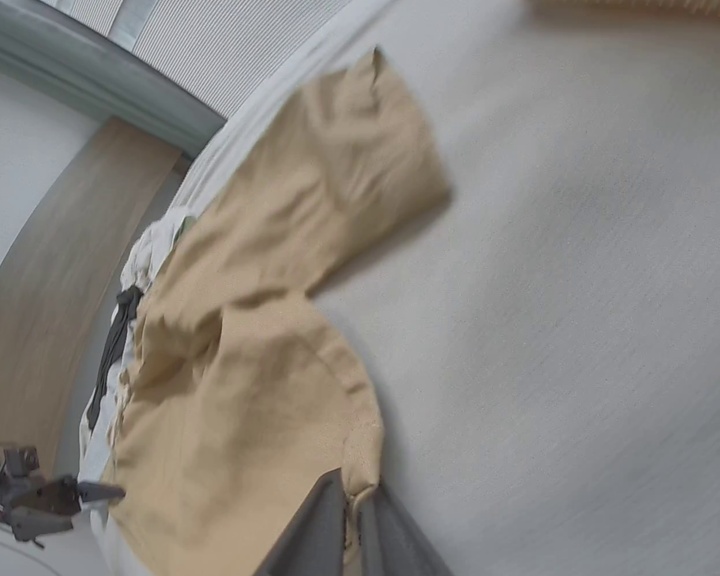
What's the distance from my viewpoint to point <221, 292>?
0.143 meters.
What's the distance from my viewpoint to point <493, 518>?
0.055 meters.
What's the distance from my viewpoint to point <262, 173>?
0.208 meters.
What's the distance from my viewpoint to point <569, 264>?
0.068 meters.
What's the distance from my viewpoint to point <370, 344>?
0.105 meters.
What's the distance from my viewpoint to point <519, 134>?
0.095 meters.
